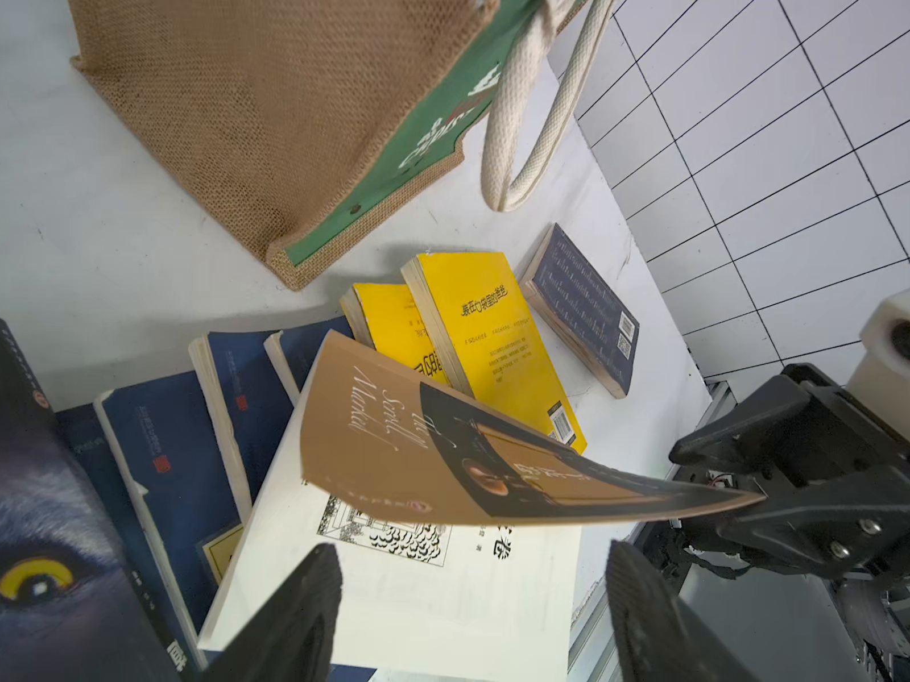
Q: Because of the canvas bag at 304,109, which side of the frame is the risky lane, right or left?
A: left
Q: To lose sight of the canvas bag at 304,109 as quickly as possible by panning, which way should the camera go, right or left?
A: right
